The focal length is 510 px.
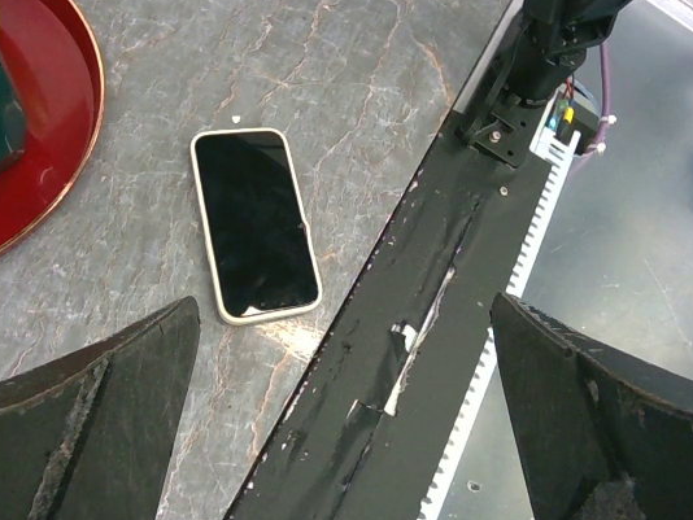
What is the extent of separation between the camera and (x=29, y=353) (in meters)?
0.321

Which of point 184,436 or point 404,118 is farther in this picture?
point 404,118

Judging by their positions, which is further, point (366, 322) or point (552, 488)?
point (366, 322)

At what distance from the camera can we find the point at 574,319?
43.7 centimetres

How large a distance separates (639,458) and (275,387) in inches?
11.90

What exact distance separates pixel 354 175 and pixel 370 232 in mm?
52

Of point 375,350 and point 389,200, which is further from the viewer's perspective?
point 389,200

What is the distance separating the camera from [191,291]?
360mm

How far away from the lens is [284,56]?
1.458 feet

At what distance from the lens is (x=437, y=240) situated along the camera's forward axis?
0.427 metres

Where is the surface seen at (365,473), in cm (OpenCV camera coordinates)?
(1.3, 14.7, 35.2)

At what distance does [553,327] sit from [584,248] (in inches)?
15.43

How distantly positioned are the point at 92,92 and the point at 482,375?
36.7cm

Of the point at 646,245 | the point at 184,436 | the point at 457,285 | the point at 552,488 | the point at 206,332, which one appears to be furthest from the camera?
the point at 646,245

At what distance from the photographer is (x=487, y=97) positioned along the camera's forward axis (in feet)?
1.539

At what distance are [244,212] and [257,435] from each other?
15.7cm

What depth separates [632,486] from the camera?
2.99 inches

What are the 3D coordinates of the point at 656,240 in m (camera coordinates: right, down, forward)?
(0.304, -0.019, 0.493)

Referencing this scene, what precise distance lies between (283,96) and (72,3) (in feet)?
0.559

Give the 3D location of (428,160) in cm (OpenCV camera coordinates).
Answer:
(7.3, -8.9, 45.1)

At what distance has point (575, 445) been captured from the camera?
0.095 m

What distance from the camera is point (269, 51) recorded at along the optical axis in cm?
44.2

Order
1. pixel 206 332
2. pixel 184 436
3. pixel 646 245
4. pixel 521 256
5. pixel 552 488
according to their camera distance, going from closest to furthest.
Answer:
pixel 552 488 → pixel 184 436 → pixel 206 332 → pixel 521 256 → pixel 646 245
